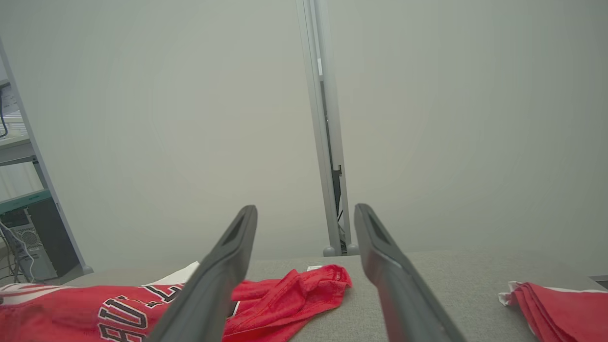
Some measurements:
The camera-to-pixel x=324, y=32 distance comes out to 65.0cm.
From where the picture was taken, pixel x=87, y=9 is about 69.4cm away.
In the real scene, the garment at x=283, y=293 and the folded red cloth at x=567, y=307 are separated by 30.8cm, point to point.
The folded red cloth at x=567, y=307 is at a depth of 22.0cm.
